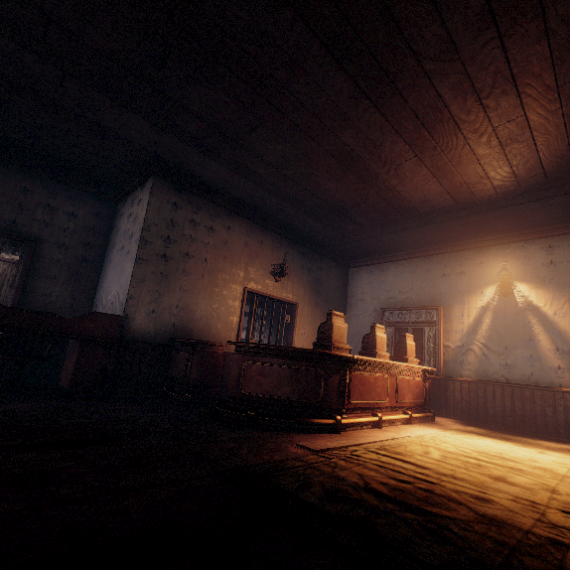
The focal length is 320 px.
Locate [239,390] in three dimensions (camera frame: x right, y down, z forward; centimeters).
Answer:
(-58, 137, 408)

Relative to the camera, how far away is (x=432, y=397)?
6996mm

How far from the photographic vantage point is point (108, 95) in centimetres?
429

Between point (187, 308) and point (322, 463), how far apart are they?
4.07m

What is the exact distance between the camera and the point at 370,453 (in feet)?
9.71

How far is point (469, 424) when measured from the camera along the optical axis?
6.05 meters

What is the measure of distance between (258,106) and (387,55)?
164cm

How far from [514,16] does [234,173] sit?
4.12 metres

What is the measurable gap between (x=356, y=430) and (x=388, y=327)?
439 cm

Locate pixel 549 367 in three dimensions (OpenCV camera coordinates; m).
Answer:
(4.87, 1.53, 5.73)

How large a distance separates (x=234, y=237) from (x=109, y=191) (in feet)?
9.47

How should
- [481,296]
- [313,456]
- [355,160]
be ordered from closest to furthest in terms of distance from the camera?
[313,456]
[355,160]
[481,296]

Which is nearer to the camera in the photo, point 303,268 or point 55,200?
point 55,200

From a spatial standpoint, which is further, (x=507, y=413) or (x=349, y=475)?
(x=507, y=413)

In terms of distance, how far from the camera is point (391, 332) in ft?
26.5

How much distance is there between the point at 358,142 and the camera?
15.0 feet

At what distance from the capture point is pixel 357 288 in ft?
30.2

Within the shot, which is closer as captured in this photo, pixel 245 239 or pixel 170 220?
pixel 170 220

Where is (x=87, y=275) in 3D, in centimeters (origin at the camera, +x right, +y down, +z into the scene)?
(-402, -18, 656)

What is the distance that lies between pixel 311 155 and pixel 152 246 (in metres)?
3.07

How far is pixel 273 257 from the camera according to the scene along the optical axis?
7.49m

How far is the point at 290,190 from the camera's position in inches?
238

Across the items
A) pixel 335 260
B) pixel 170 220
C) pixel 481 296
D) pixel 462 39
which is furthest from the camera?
pixel 335 260
